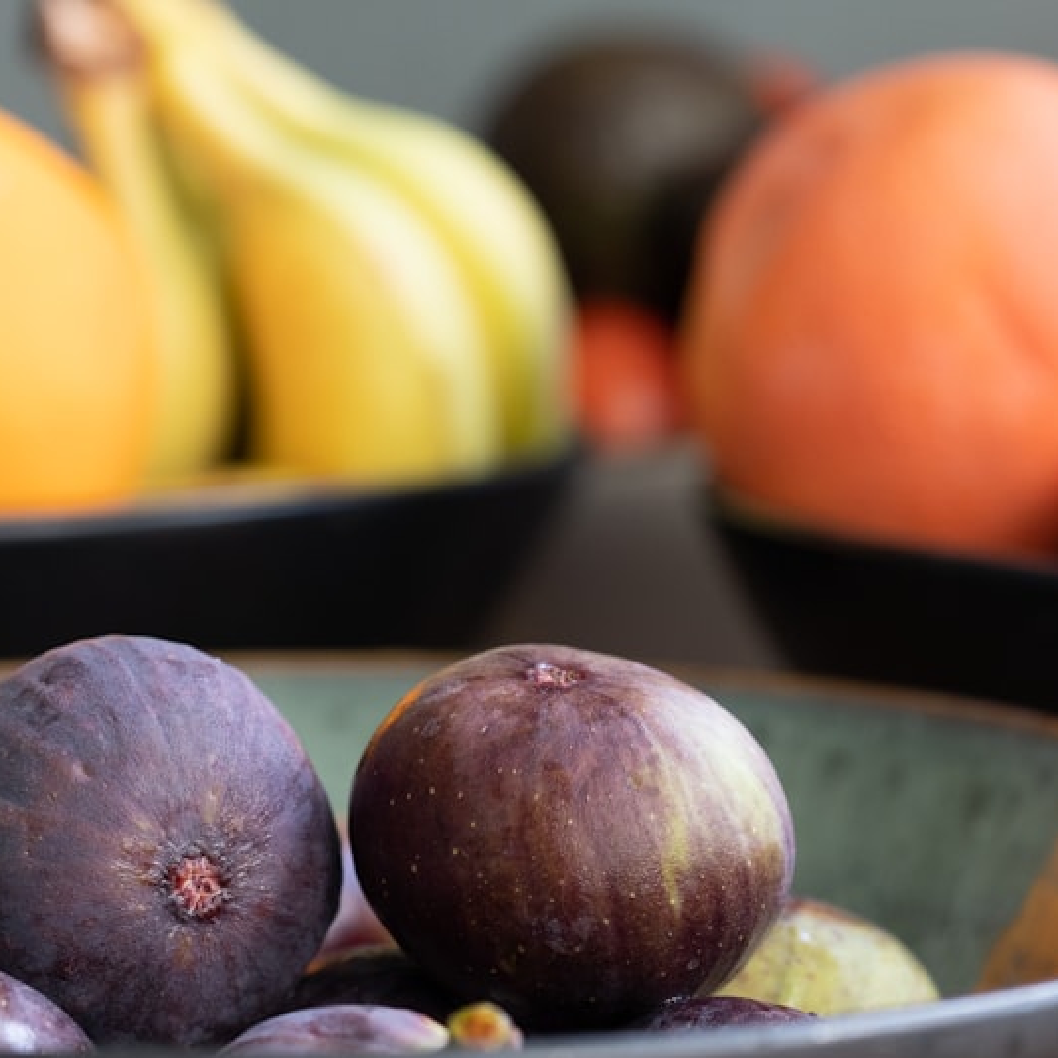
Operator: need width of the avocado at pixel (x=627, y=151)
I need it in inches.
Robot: 2.7 in
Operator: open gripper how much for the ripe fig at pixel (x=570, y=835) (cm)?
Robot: 4.5 cm
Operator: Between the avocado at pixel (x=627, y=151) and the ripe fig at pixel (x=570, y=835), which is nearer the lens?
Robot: the ripe fig
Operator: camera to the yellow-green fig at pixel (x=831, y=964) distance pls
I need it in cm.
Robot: 38.0 cm
